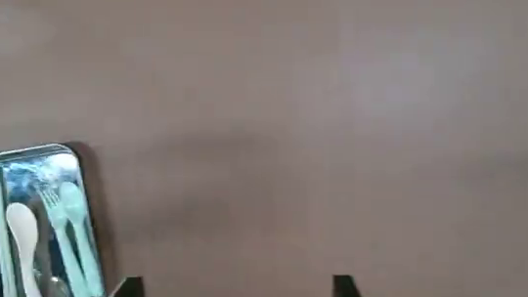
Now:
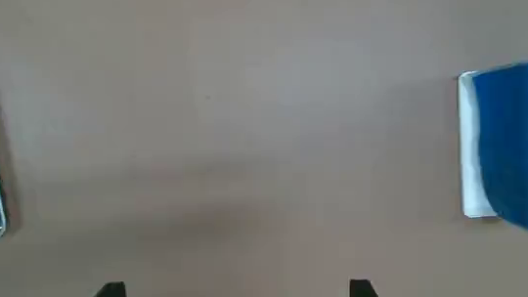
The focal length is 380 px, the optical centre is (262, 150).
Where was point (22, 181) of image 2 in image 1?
[127, 265]
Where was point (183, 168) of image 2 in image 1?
[329, 248]
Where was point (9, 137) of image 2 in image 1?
[110, 212]
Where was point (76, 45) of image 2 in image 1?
[192, 96]
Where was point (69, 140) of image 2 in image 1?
[184, 214]
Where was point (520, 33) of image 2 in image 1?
out of view
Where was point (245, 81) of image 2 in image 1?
[412, 136]
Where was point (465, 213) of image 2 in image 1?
out of view
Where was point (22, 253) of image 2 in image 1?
out of view
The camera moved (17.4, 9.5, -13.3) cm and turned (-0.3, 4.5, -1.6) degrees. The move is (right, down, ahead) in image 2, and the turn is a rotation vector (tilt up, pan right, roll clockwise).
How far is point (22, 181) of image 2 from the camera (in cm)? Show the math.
In image 1: (127, 265)
Lens distortion: small
With the camera's turn undone = (127, 265) rotated by (0.3, -4.5, 1.6) degrees = (89, 262)
Disparity in y = 262 − 181 = 81 px
Pixels from centre = 262 − 150 = 112 px
Depth = (focal length × move down − pixels from centre × move ahead) ÷ disparity = (380 × 9.5 − 112 × (-13.3)) ÷ 81 = (3610 − (-1489.6)) ÷ 81 = 5099.6 ÷ 81 = 63.0 cm
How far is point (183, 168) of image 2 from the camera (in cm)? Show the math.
In image 1: (329, 248)
Lens distortion: small
With the camera's turn undone = (329, 248) rotated by (0.3, -4.5, 1.6) degrees = (296, 246)
Disparity in x = 296 − 183 = 113 px
Pixels from centre = 296 − 262 = 34 px
Depth = (focal length × move right − pixels from centre × move ahead) ÷ disparity = (380 × 17.4 − 34 × (-13.3)) ÷ 113 = (6612 − (-452.2)) ÷ 113 = 7064.2 ÷ 113 = 62.5 cm
